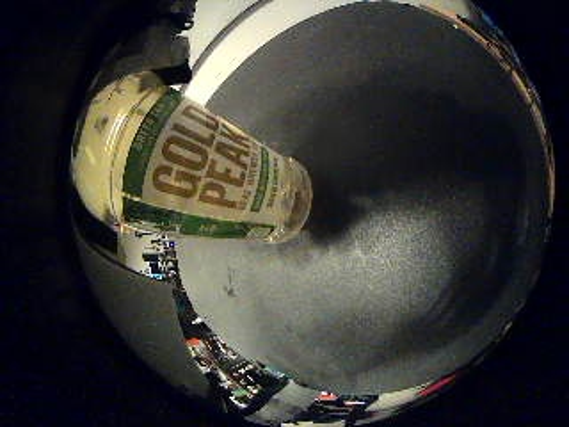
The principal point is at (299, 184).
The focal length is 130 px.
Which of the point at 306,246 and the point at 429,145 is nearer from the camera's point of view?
the point at 429,145

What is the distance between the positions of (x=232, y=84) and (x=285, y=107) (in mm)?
369

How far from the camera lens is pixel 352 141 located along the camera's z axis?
4.97 inches

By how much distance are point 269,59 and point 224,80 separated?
1.007ft

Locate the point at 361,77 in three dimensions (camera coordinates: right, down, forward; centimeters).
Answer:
(6.3, -12.5, 13.2)

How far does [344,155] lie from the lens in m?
0.128

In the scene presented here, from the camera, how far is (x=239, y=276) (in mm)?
165

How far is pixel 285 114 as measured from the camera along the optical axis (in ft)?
0.592

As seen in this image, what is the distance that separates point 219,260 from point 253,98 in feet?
1.062

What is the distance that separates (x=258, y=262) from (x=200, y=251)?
0.231 meters

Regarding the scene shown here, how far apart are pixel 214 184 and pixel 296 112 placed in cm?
15.1

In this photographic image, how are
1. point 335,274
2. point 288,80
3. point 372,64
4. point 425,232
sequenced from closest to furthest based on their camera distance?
1. point 425,232
2. point 335,274
3. point 372,64
4. point 288,80

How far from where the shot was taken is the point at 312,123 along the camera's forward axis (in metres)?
0.154

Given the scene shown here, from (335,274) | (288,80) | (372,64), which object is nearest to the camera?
(335,274)

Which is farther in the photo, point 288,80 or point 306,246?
point 288,80

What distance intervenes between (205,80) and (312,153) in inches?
24.35

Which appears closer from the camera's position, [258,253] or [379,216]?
[379,216]

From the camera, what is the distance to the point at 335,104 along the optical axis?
0.475 ft

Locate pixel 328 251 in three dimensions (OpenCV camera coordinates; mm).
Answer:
(17, 64, 115)

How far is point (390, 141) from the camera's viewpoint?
0.358 ft

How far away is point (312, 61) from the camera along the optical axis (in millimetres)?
183

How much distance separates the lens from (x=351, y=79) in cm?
13.9

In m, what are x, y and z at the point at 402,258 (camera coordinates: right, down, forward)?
(0.073, 0.061, 0.084)
